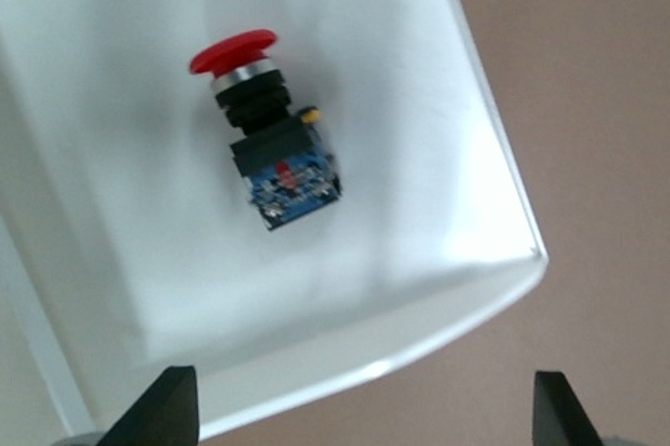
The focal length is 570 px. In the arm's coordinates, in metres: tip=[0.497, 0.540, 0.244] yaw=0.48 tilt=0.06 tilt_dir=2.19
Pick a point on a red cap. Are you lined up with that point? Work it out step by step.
Red cap: at (243, 49)
Going straight down, the gripper lands at: (393, 240)
Error right in the picture ≈ -0.060 m
Error up in the picture ≈ 0.111 m
Picture right, in the arm's axes = (cos(yaw), sin(yaw)) = (cos(0.48), sin(0.48)) = (0.887, 0.462)
Picture up, in the arm's axes = (-sin(yaw), cos(yaw)) = (-0.462, 0.887)
Move = error right × picture right + error up × picture up = -0.060 × (0.887, 0.462) + 0.111 × (-0.462, 0.887) = (-0.105, 0.071) m
Goal = tip + move = (0.497, 0.540) + (-0.105, 0.071) = (0.392, 0.611) m
Distance to move = √((-0.105)² + 0.071²) = 0.127 m
Lined up (within 0.02 m)? 0.127 ≥ 0.02, so no
